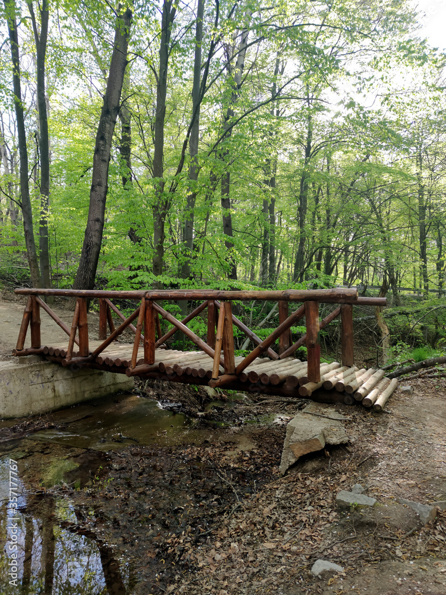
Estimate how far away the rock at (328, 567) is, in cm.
222.9
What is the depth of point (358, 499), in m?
2.76
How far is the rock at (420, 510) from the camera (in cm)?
245.9
